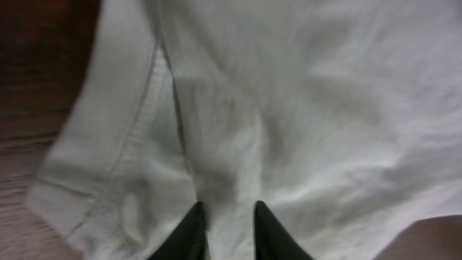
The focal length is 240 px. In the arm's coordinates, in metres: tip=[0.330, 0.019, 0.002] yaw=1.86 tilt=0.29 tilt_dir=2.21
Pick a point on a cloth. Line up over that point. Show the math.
Cloth: at (299, 115)
Going straight down, the gripper lands at: (222, 195)
Offset right in the image ≈ 0.036 m
Offset up in the image ≈ 0.035 m
Image right, in the arm's axes = (cos(yaw), sin(yaw)) = (cos(1.86), sin(1.86)) = (-0.285, 0.958)
Image up, in the arm's axes = (-sin(yaw), cos(yaw)) = (-0.958, -0.285)
Move = offset right × image right + offset up × image up = 0.036 × (-0.285, 0.958) + 0.035 × (-0.958, -0.285) = (-0.044, 0.025) m
New position = tip + move = (0.330, 0.019) + (-0.044, 0.025) = (0.286, 0.044) m
Length of the move = √((-0.044)² + 0.025²) = 0.051 m
Lined up before the move (within 0.02 m)? 0.051 ≥ 0.02, so no
